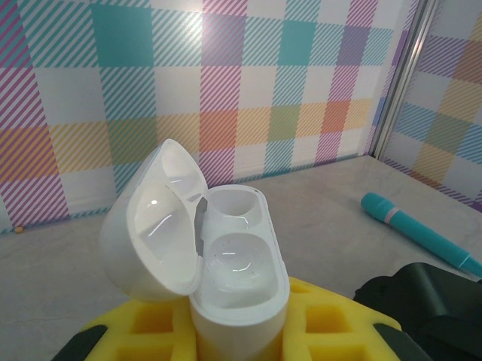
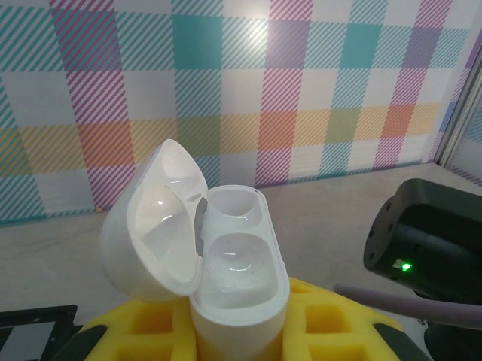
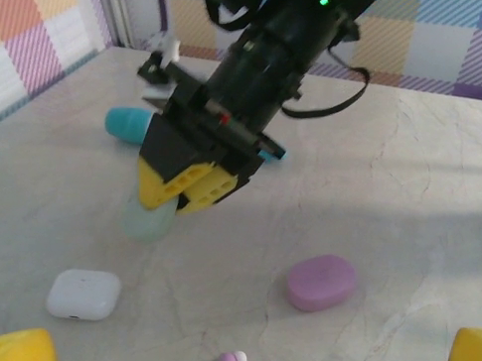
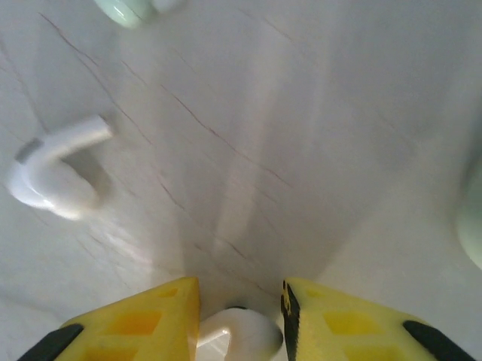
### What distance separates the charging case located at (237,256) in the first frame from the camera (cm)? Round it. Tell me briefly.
Somewhere near 7cm.

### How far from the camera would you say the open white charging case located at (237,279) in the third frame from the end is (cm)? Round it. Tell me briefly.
About 7cm.

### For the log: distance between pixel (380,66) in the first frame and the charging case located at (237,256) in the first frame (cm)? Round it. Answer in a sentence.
That's roughly 87cm.

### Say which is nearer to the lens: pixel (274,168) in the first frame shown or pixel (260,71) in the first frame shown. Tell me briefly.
Looks like pixel (260,71) in the first frame shown.

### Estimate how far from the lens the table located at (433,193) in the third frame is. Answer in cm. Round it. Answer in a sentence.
The camera is 43cm from the table located at (433,193) in the third frame.

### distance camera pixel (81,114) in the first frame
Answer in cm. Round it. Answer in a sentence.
The depth is 48cm.

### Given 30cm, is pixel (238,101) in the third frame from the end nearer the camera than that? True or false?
false

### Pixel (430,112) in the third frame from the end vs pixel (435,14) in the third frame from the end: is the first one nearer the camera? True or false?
false

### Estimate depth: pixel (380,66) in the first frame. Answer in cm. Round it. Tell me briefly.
About 79cm.

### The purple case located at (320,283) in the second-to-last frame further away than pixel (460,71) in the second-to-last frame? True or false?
false

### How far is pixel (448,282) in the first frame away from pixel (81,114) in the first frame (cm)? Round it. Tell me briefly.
Close to 52cm.

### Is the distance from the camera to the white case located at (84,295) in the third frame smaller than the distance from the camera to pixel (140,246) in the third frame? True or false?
true

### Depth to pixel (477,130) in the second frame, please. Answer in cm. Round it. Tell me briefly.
About 80cm.

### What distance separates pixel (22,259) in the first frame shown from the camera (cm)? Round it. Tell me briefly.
About 44cm.

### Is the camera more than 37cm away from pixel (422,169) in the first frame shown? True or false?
true

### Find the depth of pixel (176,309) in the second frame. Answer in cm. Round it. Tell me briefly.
7cm or so.

